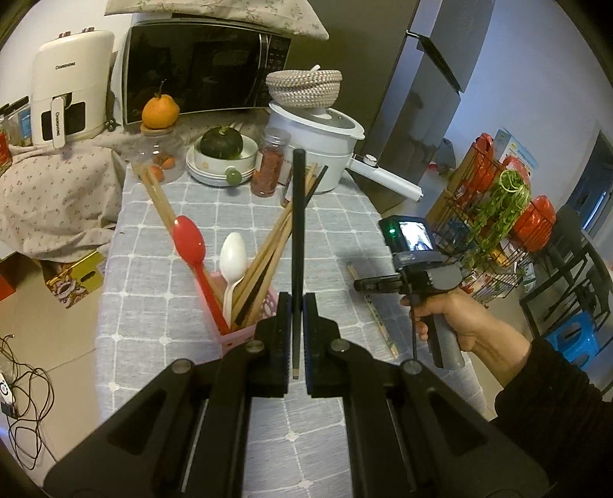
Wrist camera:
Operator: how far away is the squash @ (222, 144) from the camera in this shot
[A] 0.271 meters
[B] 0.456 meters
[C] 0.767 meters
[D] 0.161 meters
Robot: [B]
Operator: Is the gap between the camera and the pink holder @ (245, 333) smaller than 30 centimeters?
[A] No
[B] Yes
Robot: [B]
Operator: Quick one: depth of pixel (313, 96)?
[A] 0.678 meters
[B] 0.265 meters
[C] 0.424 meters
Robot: [C]
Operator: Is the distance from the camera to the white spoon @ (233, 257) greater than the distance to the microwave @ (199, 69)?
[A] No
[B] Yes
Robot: [A]
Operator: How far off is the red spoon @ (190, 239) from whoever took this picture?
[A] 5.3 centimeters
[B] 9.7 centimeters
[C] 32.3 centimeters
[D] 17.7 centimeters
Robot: [D]
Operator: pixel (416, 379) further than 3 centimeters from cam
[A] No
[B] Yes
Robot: [B]
